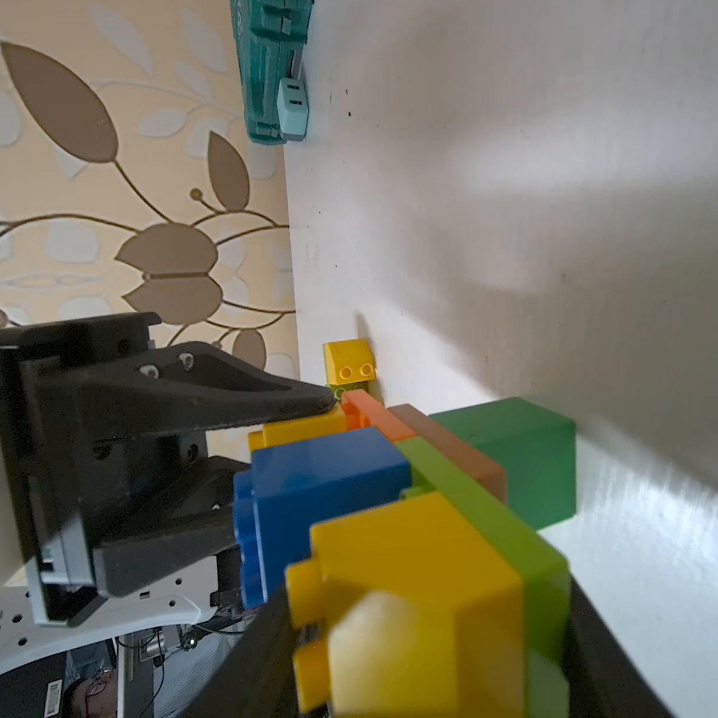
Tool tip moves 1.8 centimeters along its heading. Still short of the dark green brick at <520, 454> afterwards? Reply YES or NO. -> YES.
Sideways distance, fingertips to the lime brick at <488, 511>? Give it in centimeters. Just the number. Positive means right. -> 1.4
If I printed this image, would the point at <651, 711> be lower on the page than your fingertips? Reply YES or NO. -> YES.
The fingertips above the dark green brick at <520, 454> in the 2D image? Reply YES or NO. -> NO.
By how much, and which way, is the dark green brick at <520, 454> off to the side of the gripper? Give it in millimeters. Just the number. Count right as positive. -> 31
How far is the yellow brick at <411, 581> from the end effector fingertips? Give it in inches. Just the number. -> 1.3
